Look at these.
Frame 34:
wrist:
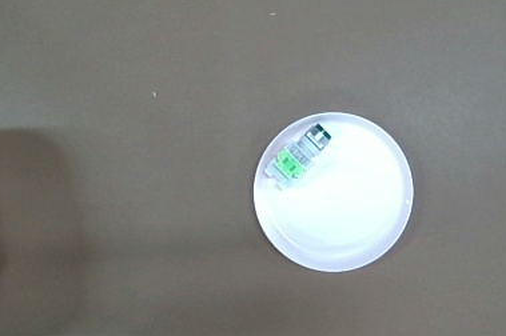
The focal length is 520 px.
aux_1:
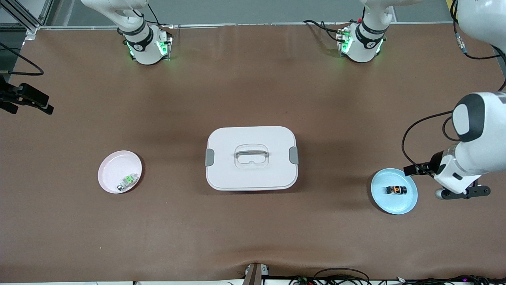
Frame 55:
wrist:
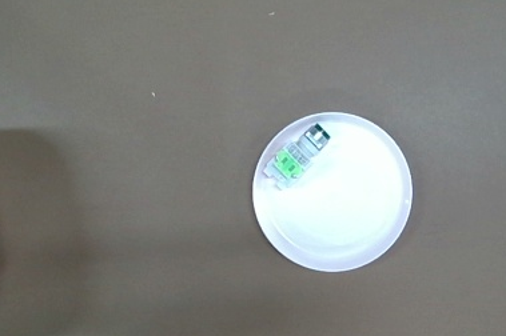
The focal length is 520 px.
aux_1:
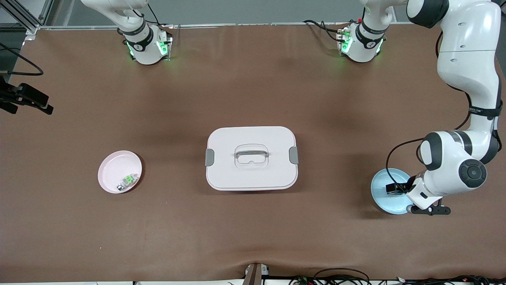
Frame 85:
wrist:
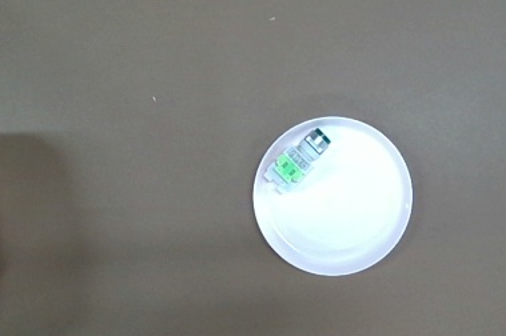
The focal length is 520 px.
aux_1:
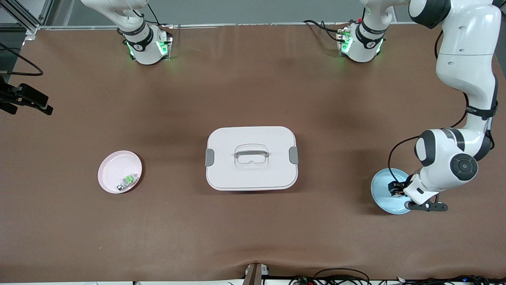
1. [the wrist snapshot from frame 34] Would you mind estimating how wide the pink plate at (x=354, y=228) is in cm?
18.6
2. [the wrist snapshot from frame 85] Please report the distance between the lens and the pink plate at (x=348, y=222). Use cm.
61.5
